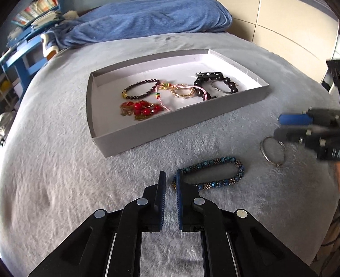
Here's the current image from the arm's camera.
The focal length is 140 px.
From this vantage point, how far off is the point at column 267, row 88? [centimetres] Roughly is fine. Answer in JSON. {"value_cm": 20}
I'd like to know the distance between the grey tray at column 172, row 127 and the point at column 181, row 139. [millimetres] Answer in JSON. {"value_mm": 18}
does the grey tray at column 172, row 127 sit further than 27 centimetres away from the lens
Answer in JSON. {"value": false}
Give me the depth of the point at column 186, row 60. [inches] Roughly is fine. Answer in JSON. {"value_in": 12}
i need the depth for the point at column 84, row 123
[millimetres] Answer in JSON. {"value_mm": 183}
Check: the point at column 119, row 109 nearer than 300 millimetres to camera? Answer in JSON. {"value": true}
